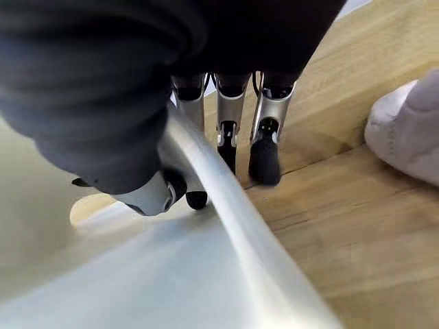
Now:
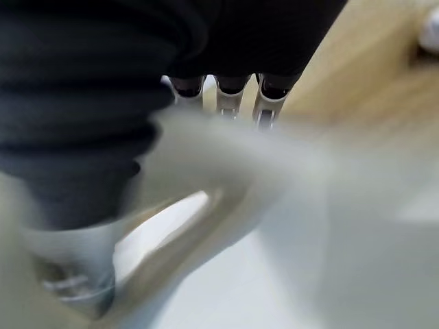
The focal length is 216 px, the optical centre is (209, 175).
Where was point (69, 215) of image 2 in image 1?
on the gripper
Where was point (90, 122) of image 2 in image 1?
on the gripper
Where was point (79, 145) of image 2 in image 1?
on the gripper
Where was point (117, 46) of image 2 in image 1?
on the gripper
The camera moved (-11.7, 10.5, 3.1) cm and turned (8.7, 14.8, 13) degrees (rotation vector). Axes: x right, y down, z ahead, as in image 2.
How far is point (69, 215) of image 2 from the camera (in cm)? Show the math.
Match in image 1: it moves with the camera, so can't triangulate
Depth ~ 6.3 cm
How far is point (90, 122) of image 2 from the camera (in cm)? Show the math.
Match in image 1: it moves with the camera, so can't triangulate
Depth ~ 5.1 cm
